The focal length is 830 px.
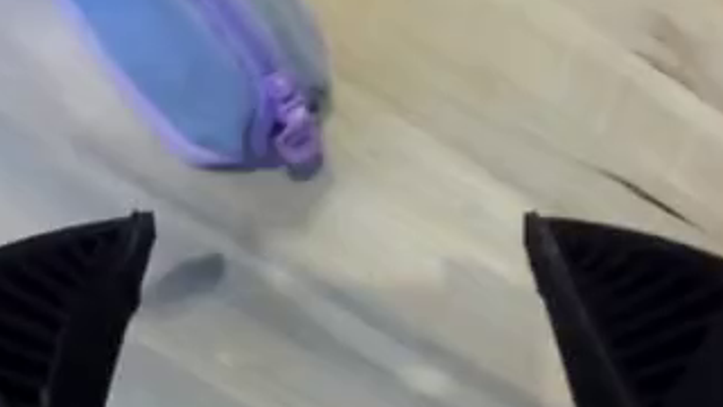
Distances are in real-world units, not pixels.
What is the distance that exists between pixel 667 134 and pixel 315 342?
20.0 centimetres

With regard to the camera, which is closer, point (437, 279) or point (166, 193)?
point (166, 193)

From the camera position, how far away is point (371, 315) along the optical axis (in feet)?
1.230

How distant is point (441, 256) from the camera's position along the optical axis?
38.3 cm

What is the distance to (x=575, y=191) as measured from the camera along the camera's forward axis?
39.9 cm

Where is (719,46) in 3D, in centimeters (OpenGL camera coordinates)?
(18.0, 7.9, -41.9)

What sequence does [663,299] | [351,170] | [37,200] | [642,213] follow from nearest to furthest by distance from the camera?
[663,299] → [37,200] → [351,170] → [642,213]

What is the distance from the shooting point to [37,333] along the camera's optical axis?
13.8 centimetres

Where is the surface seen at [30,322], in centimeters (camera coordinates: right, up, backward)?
(-5.7, -2.0, -14.1)

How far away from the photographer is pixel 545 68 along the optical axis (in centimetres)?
39.8

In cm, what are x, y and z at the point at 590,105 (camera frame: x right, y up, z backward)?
(11.1, 4.8, -40.3)

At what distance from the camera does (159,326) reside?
1.165 ft

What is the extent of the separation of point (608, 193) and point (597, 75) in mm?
57

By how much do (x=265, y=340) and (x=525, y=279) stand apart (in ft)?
0.406

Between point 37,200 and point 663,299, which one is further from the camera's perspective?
point 37,200

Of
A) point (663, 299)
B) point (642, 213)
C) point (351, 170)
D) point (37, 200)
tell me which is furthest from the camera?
point (642, 213)

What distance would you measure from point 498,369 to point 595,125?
12.6 cm

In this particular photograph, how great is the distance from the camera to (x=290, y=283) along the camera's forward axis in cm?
36.8

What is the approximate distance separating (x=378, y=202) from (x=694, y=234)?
0.159 meters

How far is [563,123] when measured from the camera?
0.399 m

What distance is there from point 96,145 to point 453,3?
0.580ft

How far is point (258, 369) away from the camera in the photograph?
363 millimetres

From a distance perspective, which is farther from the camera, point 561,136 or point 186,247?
point 561,136
